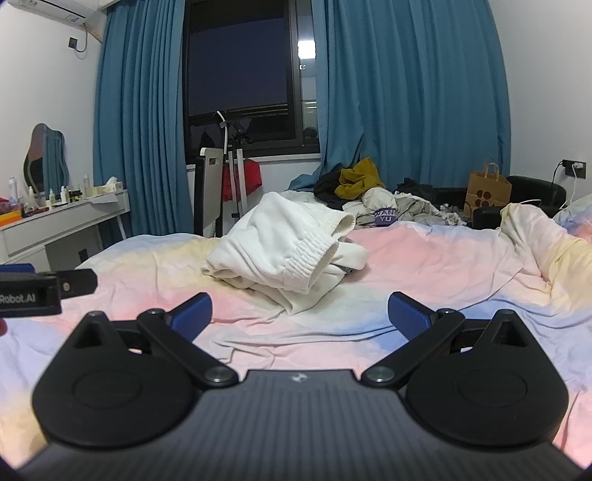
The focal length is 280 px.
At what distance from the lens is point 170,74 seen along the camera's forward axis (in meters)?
1.552

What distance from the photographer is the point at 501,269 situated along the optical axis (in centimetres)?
48.2

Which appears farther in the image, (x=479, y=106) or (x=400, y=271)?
(x=479, y=106)

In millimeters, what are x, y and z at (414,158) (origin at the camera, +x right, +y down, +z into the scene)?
(743, -484, 1670)

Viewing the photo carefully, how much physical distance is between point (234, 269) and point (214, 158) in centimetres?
88.2

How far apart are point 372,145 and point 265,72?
37.59 inches

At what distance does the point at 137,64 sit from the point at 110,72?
28.4cm

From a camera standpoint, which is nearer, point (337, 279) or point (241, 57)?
point (337, 279)

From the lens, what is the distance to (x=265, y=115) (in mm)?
1868

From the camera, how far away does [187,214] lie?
185.9cm

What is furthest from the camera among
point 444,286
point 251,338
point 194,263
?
point 194,263

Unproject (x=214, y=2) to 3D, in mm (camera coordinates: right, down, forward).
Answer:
(-715, -1870, 1577)

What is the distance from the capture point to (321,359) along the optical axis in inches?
12.86

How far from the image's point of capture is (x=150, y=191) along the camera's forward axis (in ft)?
5.888

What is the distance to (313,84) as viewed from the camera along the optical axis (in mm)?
1757

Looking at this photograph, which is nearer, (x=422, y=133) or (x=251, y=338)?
(x=251, y=338)

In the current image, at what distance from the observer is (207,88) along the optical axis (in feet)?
6.001

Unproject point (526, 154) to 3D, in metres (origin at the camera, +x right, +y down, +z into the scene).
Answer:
(1.564, -0.538, 1.381)

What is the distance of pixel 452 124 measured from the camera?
156.9 cm

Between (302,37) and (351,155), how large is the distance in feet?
3.287

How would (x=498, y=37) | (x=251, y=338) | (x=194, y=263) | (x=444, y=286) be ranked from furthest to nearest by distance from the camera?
(x=498, y=37)
(x=194, y=263)
(x=444, y=286)
(x=251, y=338)

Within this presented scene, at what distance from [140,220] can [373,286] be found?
1.924 m

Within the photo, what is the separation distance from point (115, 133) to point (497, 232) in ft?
7.772
